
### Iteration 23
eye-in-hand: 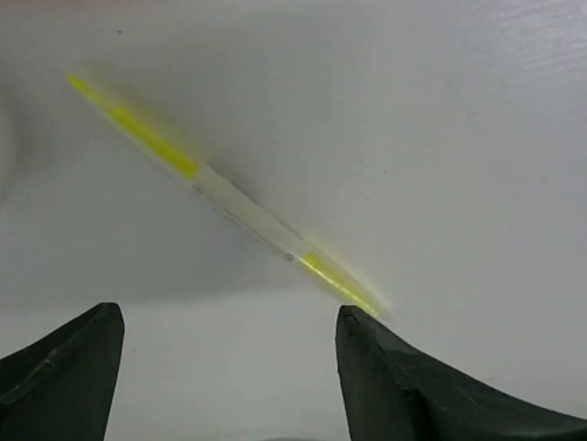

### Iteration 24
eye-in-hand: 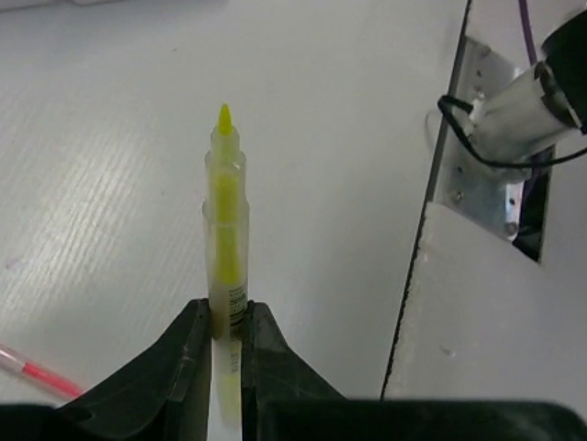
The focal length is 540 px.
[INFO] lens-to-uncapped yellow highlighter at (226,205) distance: 11.1 centimetres.
